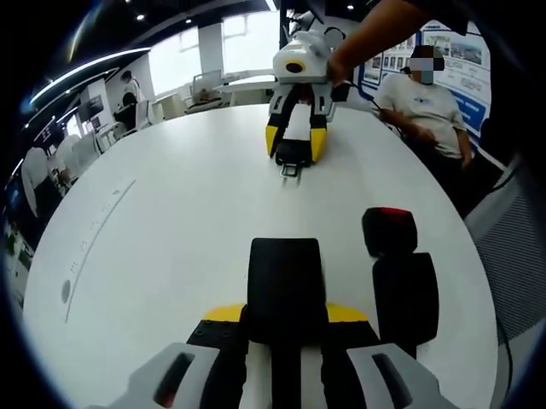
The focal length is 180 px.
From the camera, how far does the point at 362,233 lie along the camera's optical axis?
16.8cm

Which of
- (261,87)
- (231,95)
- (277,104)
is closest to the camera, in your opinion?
(277,104)

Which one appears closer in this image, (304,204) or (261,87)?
(304,204)

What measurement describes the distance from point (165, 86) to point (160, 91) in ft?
0.673

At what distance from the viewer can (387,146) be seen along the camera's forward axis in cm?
31.1

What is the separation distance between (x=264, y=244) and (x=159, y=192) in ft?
0.679

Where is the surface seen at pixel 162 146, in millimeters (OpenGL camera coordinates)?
(-294, 183, -352)

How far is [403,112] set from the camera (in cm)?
72.7

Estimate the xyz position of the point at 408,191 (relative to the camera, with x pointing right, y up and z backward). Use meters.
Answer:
(0.185, 0.041, -0.213)

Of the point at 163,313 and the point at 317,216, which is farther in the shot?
the point at 317,216

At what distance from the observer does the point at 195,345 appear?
0.191ft

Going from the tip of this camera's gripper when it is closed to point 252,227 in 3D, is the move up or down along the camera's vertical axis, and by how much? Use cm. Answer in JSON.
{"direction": "up", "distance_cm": 5.1}

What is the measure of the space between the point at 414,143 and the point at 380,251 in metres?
0.956

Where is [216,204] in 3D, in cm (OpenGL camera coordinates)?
(-7.5, 1.7, -20.0)

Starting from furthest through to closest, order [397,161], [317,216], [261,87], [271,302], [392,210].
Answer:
[261,87]
[397,161]
[317,216]
[392,210]
[271,302]

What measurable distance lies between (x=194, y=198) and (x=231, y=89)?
1.878 metres

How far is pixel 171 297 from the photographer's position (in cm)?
12.6

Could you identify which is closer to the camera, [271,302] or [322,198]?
[271,302]

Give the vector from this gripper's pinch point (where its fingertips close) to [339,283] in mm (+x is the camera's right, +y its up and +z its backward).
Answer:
(44, 7, -20)

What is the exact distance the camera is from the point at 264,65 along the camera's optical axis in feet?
9.436

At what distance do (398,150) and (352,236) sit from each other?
28.3 cm

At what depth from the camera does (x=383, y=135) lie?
0.359 m

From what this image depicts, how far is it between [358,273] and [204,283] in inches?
5.20

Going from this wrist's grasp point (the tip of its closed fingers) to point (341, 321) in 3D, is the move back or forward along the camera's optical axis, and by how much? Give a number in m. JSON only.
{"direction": "back", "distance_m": 0.035}

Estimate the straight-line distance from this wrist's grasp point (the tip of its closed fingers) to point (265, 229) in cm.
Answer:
7.8

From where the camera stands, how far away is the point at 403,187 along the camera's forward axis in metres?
0.219

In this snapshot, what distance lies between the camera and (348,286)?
133 millimetres
